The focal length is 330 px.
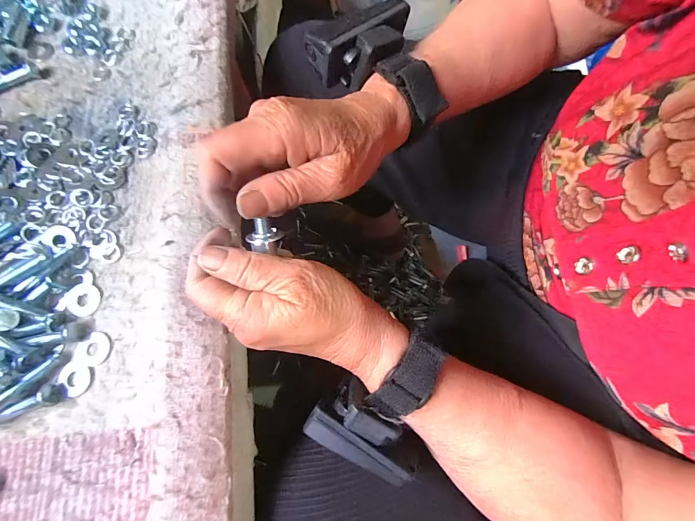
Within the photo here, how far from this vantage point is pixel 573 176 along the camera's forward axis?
23.1cm

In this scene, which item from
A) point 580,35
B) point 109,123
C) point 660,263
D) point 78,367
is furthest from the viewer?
point 109,123

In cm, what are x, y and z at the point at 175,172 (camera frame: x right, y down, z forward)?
(-13.0, -6.6, 25.1)

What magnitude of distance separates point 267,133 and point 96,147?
0.193 meters

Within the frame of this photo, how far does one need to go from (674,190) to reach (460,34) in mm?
162

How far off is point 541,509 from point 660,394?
0.307 ft

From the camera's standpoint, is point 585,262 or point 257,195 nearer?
point 257,195

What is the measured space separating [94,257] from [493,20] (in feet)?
1.067

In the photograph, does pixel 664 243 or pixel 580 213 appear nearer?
pixel 664 243

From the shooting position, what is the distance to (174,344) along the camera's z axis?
21.4 cm

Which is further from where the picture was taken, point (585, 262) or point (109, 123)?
point (109, 123)

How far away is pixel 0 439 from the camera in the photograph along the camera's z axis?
20.8 cm

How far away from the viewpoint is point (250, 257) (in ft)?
0.592

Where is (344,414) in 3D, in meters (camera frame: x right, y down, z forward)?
(-0.002, 0.093, 0.201)

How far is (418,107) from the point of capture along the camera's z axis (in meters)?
0.204

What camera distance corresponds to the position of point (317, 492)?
0.779 feet

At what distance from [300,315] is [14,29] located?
378mm

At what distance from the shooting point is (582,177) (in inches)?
8.89

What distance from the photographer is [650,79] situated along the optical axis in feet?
0.590

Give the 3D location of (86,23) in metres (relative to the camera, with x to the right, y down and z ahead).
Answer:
(-0.231, -0.209, 0.295)

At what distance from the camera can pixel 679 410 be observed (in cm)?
18.1

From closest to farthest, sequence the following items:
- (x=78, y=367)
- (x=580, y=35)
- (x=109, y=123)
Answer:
(x=78, y=367) → (x=580, y=35) → (x=109, y=123)

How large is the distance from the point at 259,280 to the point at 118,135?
19.8cm
